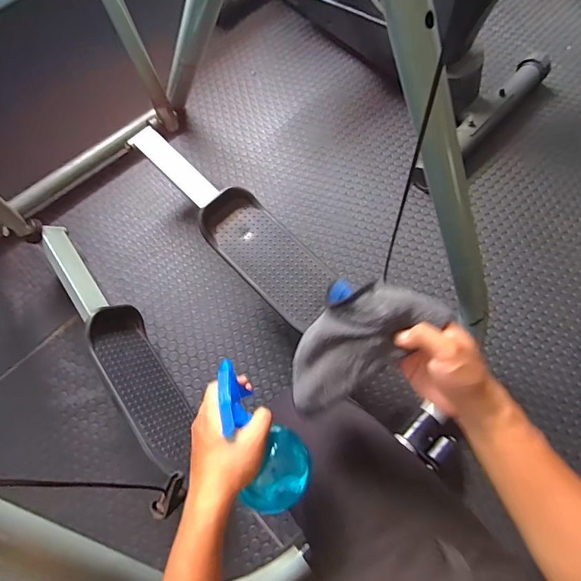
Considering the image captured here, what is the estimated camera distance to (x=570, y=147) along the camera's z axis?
99.6 cm

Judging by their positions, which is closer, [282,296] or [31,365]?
[282,296]

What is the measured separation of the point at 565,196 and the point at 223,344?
85.0 centimetres

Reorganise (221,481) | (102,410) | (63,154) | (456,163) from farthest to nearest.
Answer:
(63,154) > (102,410) > (456,163) > (221,481)

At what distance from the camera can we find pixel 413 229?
0.931 meters

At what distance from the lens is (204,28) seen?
65.4 centimetres

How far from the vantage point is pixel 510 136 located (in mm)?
976

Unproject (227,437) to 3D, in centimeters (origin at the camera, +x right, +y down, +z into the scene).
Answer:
(-6.5, 15.2, 42.6)

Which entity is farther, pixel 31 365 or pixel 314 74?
pixel 314 74

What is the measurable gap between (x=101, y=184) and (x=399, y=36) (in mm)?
764

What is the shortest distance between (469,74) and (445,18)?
0.157m

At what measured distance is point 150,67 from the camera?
76.6 cm

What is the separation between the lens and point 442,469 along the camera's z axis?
72.0cm

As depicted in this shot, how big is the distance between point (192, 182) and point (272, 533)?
0.664m

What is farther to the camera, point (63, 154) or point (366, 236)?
point (63, 154)

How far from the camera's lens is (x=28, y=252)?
91.9cm

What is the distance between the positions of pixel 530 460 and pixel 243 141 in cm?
88.4

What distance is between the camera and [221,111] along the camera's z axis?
3.391 feet

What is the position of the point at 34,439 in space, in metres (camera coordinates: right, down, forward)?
(-0.502, 0.291, 0.807)

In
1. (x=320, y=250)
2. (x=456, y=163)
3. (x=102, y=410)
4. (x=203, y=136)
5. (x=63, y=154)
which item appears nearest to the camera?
(x=456, y=163)

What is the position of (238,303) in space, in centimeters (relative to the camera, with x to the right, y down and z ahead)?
(-11.0, 2.7, 87.5)

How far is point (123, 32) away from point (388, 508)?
32.41 inches

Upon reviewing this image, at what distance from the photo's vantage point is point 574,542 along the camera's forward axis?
0.349 m
